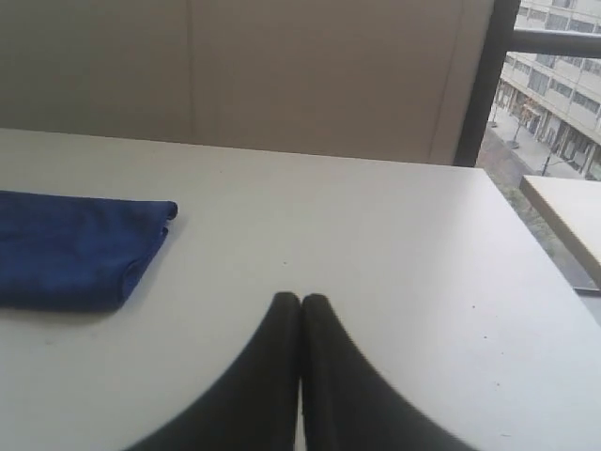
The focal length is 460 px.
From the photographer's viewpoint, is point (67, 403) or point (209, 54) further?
point (209, 54)

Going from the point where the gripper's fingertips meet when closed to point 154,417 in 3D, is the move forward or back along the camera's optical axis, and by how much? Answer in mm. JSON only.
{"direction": "forward", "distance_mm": 169}

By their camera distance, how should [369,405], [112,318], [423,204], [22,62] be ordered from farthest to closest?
1. [22,62]
2. [423,204]
3. [112,318]
4. [369,405]

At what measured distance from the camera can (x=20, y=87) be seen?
80.6 cm

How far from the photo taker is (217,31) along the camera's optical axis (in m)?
0.783

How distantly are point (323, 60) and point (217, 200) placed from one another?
14.83 inches

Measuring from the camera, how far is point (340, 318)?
0.386 metres

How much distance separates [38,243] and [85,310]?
11.2 cm

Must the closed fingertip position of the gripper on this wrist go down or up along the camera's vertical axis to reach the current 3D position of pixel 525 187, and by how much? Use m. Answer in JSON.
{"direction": "up", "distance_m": 0.060}

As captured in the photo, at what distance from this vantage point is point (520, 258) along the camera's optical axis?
492 millimetres

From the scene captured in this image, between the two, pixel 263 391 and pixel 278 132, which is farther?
pixel 278 132

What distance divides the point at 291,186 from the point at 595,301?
0.359m

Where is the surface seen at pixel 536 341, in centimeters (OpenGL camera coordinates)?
(19.2, -10.9, -37.8)

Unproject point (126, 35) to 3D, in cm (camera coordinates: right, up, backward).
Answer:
(-28.9, 28.6, -78.0)

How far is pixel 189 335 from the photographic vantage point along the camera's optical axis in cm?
35.5

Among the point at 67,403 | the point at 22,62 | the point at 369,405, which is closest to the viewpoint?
the point at 369,405

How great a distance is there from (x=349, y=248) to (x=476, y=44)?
1.759 feet

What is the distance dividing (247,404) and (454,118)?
2.856 feet

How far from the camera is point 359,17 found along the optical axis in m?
0.790

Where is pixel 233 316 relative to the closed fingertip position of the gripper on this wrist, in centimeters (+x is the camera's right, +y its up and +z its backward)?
(-5.3, -5.8, -25.9)

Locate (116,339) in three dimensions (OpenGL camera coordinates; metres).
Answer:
(-0.135, -0.099, -0.347)

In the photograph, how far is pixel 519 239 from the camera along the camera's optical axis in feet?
1.740

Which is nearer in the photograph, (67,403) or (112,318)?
(67,403)

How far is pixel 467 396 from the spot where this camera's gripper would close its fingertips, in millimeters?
253

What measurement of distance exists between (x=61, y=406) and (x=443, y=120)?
762 millimetres

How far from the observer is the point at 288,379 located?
0.079m

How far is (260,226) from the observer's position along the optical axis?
515 millimetres
